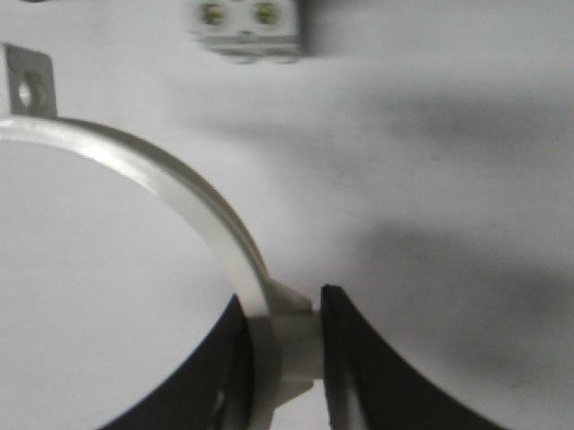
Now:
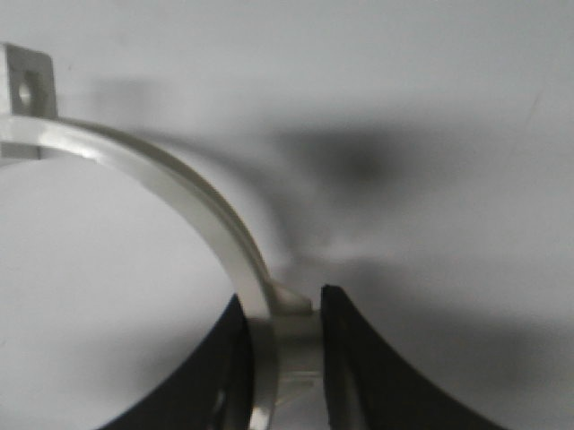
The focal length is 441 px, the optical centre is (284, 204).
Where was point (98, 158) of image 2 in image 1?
moved
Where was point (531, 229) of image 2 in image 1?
[59, 224]
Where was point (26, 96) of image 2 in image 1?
moved
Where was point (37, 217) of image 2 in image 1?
out of view
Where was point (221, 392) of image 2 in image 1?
on the gripper
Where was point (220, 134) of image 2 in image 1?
out of view
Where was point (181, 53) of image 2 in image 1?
out of view
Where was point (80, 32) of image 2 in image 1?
out of view
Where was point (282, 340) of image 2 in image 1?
moved
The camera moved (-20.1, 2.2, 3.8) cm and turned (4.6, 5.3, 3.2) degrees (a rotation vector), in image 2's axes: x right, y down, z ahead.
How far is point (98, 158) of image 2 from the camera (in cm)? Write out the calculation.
In image 1: it moved, so can't triangulate
Depth ~ 9.5 cm
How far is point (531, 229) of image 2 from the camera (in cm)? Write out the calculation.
In image 1: (59, 224)
Lens distortion: small
With the camera's turn undone = (59, 224) rotated by (-4.6, -5.3, -3.2) degrees = (5, 276)
Shift in x = 5 - 531 = -526 px
Pixels from centre = 5 - 284 = -279 px
Depth = (focal length * move right - pixels from centre * move ahead) / shift = (441 * (-20.1) - (-279) * 3.8) / (-526) = (-8864.1 - (-1060.2)) / (-526) = -7803.9 / (-526) = 14.8 cm
